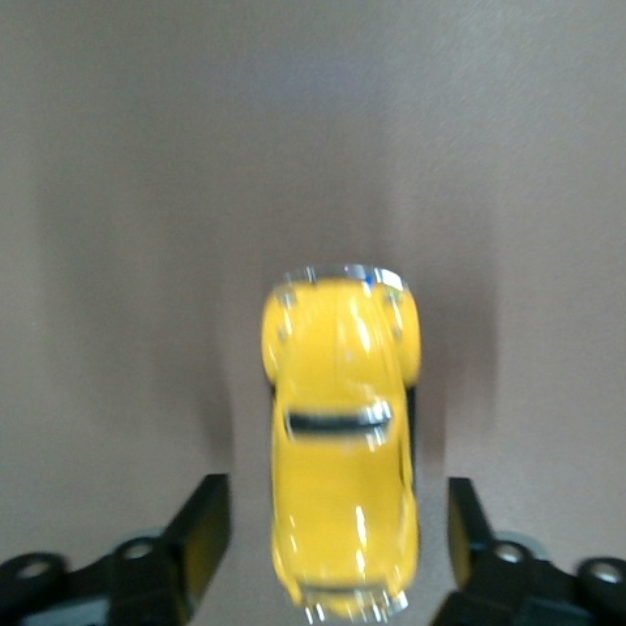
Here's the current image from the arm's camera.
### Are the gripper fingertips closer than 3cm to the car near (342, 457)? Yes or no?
no

